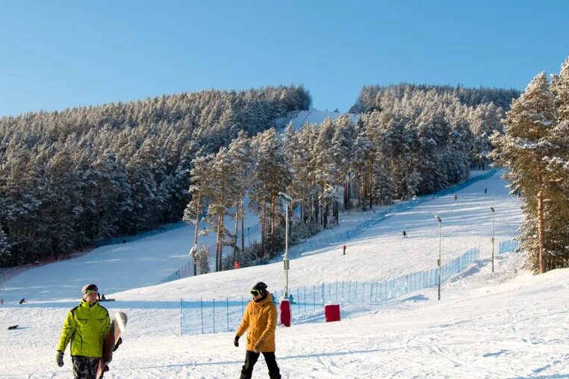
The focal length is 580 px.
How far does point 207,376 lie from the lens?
10.8 meters

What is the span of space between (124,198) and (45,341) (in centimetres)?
5703

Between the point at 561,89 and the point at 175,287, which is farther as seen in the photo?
the point at 175,287

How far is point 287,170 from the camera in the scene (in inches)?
2274

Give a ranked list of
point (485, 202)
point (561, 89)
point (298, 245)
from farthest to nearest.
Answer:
point (485, 202) > point (298, 245) > point (561, 89)

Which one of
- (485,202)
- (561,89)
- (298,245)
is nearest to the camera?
(561,89)

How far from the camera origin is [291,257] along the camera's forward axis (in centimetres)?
5397

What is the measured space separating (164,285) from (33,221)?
37.2 meters

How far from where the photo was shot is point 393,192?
7781 centimetres

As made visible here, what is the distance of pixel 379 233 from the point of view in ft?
184

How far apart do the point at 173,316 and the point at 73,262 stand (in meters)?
41.3

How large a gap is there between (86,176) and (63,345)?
72332 millimetres

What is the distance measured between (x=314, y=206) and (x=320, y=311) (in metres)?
48.6

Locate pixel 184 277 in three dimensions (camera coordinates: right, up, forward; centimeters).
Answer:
(-918, -814, 5589)

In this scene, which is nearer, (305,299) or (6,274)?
(305,299)

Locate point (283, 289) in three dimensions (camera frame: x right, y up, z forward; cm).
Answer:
(0, -605, 3589)

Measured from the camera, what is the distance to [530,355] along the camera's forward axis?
10.3 metres

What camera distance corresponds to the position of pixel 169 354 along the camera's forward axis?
14.7 metres

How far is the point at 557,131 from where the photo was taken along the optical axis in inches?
1170

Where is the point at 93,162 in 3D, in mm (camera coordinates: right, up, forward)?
(-24766, 3659, 78637)

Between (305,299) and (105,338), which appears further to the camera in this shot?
(305,299)

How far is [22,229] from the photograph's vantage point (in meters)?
72.1

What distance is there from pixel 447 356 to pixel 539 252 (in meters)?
22.8
